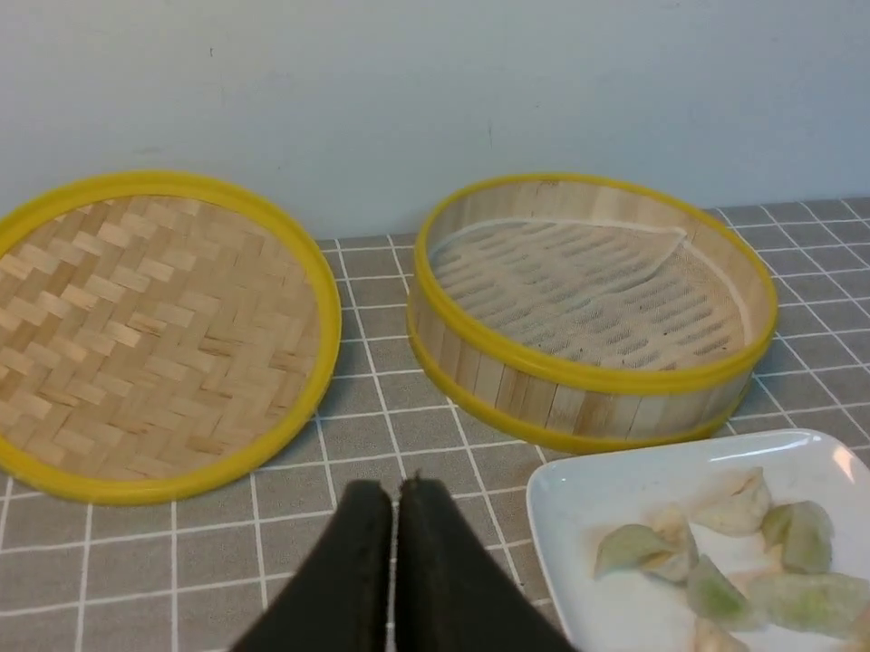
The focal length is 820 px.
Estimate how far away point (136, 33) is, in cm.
58.7
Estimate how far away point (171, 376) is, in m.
0.55
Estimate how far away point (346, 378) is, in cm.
58.5
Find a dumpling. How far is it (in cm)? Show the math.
Location: (733, 514)
Endpoints: (714, 531), (767, 489)
Apparent span = √((767 − 714)² + (531 − 489)²) = 68 px
Physical span ≈ 4.1 cm
Distance = focal length × physical span / apparent span = 820 × 4.1 / 68 = 49.4 cm
